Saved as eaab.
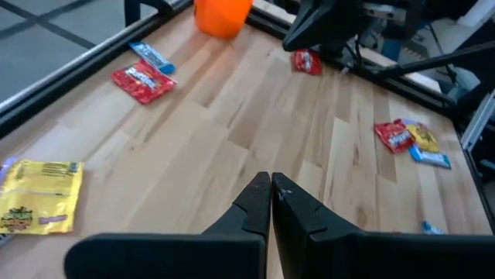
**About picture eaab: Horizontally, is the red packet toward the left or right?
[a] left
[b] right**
a

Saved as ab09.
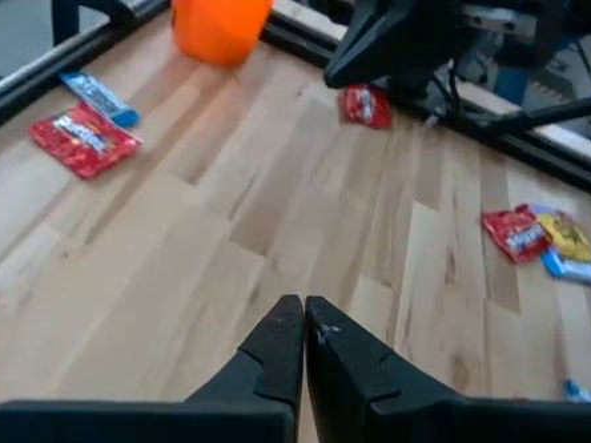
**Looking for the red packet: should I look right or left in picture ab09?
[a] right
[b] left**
b

